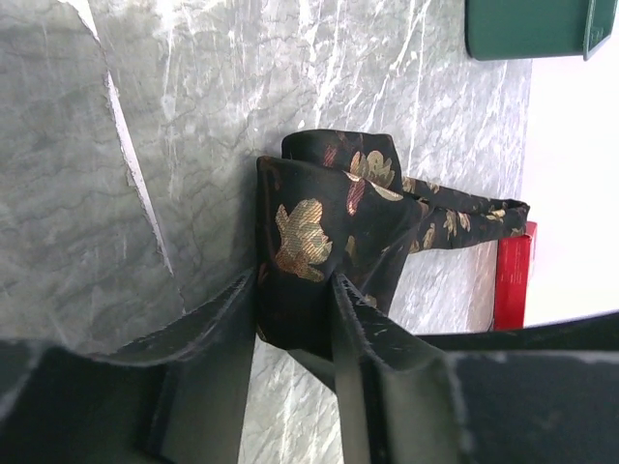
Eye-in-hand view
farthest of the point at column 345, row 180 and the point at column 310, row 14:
The point at column 310, row 14
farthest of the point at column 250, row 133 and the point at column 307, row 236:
The point at column 250, row 133
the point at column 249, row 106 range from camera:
14.4 cm
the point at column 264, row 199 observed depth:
13.1 cm
